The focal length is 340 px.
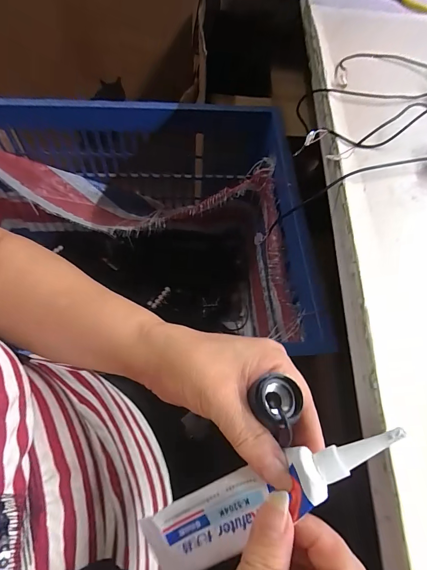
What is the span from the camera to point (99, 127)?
2.746 ft

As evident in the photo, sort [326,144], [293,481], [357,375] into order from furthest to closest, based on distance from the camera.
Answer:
[326,144]
[357,375]
[293,481]

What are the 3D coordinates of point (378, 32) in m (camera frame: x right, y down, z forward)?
(0.263, -0.400, 0.565)

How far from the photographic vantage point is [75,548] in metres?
0.200

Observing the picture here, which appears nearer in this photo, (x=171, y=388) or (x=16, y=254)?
(x=171, y=388)

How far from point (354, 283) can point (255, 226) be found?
0.822m

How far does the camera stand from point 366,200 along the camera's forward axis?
337mm

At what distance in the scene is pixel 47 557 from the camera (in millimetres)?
189

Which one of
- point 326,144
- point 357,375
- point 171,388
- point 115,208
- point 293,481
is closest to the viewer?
point 293,481

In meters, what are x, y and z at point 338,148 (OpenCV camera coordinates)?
(0.140, -0.153, 0.389)

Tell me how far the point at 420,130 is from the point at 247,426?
0.381m

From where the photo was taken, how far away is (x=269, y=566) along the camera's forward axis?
14.0 centimetres

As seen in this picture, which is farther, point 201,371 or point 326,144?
point 326,144

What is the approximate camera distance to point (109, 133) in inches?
33.80

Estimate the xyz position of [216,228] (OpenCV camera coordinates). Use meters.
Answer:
(0.009, -0.186, 1.132)

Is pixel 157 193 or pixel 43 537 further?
pixel 157 193

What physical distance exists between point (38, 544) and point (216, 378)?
151 mm

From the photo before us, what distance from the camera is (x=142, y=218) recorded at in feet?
3.171

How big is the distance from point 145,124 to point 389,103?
583 mm

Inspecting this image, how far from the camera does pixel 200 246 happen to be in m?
1.166

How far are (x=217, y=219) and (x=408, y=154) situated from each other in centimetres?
75.8

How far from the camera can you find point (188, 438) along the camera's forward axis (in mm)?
337

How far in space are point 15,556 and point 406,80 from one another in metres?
0.643
